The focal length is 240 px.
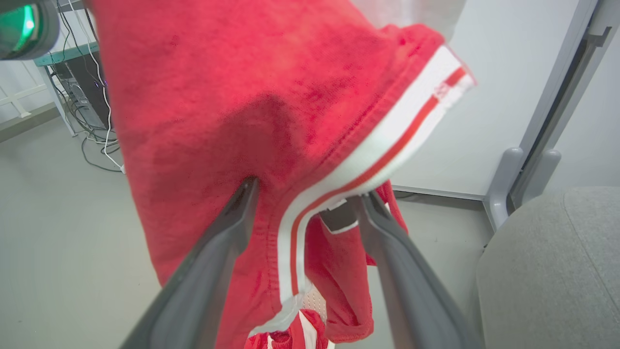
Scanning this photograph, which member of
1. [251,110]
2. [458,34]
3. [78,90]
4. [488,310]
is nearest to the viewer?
[251,110]

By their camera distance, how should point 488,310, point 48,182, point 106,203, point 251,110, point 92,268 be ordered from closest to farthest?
point 251,110, point 488,310, point 92,268, point 106,203, point 48,182

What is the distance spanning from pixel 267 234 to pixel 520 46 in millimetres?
601

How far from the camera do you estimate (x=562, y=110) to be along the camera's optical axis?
47.2 cm

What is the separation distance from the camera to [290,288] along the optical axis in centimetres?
12.4

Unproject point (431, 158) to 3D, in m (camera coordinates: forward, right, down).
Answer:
(0.634, 0.332, -0.038)

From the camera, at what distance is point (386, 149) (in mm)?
75

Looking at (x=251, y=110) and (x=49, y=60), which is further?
(x=49, y=60)

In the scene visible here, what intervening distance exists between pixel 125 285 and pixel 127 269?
5.6cm

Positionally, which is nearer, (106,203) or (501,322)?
(501,322)

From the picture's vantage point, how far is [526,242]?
1.022 ft

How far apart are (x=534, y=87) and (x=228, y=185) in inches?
25.41

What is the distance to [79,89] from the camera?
4.209ft

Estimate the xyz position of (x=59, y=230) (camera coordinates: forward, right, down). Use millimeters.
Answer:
(830, -918, 212)

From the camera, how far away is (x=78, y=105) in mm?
1401

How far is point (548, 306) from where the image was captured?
243 millimetres

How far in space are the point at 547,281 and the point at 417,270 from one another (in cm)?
32.8

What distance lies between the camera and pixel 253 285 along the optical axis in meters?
0.120

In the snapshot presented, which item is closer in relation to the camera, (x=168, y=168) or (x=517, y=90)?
(x=168, y=168)

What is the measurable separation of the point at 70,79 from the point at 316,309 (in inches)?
68.34

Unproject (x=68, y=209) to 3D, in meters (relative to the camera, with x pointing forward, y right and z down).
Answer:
(0.918, -0.971, 0.150)

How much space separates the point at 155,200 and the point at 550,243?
0.411 m

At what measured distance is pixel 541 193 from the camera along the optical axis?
0.585 meters
